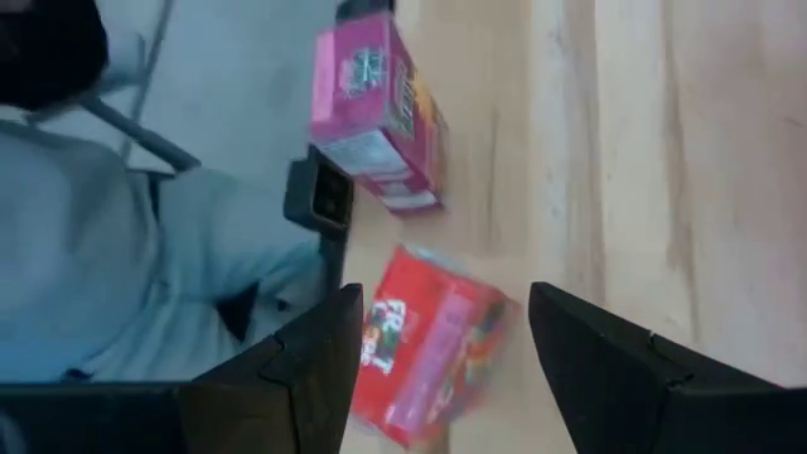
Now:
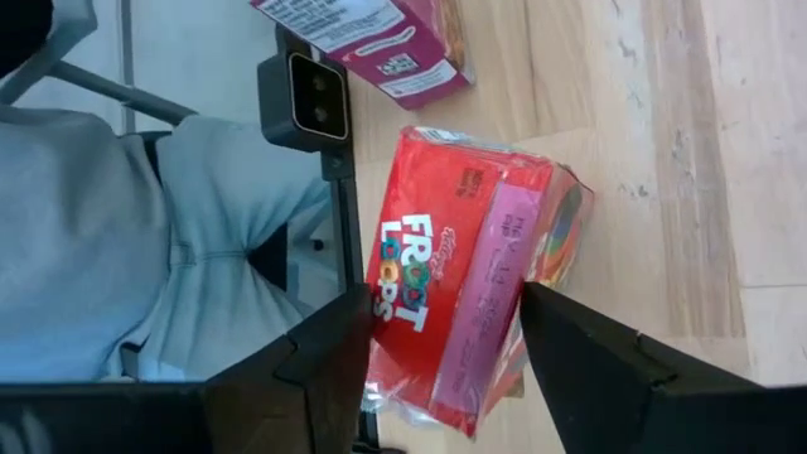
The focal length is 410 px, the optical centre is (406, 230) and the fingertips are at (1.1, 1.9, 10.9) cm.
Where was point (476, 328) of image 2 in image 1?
[423, 379]
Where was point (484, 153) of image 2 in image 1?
[444, 272]
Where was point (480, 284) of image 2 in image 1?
[429, 351]
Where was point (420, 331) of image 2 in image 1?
[387, 375]
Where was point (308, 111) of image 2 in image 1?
[321, 203]
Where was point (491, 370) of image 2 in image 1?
[428, 409]
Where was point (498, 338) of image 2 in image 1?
[436, 390]
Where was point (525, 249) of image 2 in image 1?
[460, 335]
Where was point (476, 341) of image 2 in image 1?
[422, 388]
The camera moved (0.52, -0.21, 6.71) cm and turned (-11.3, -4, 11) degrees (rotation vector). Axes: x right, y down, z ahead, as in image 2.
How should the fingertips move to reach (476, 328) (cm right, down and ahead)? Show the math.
Match in image 1: (423, 379)
Lens distortion: small
With the camera's turn undone = (423, 379) rotated by (11.3, 4, -11) degrees = (470, 285)
Disparity in y = 285 - 328 = -43 px
Pixels from centre = 285 - 230 = 55 px
Depth = (focal length * move down - pixels from centre * move ahead) / disparity = (410 * (-0.21) - 55 * 6.71) / (-43) = (-86.1 - 369.05) / (-43) = -455.15 / (-43) = 10.6 cm
Right of the camera = (x - centre x) * depth / focal length = (476 - 406) * 10.6 / 410 = 1.8 cm
Down from the camera = (y - centre y) * depth / focal length = (328 - 230) * 10.6 / 410 = 2.5 cm
From the fingertips = (right, down, depth) - fingertips = (1.8, 2.5, 10.6) - (1.1, 1.9, 10.9) = (0.7, 0.6, -0.3) cm
Is that point where the fingertips would close? yes
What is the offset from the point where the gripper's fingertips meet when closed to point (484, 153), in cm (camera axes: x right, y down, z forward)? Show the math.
Match in image 1: (444, 272)
Lens distortion: small
With the camera's turn undone = (444, 272) rotated by (11.3, 4, -11) degrees = (473, 180)
Disparity in y = 180 - 153 = 27 px
Pixels from centre = 180 - 230 = -50 px
Depth = (focal length * move down - pixels from centre * move ahead) / disparity = (410 * (-0.21) - (-50) * 6.71) / 27 = (-86.1 - (-335.5)) / 27 = 249.4 / 27 = 9.2 cm
Right of the camera = (x - centre x) * depth / focal length = (484 - 406) * 9.2 / 410 = 1.8 cm
Down from the camera = (y - centre y) * depth / focal length = (153 - 230) * 9.2 / 410 = -1.7 cm
From the fingertips = (right, down, depth) - fingertips = (1.8, -1.7, 9.2) - (1.1, 1.9, 10.9) = (0.7, -3.6, -1.7) cm
Is that point where the fingertips would close? no
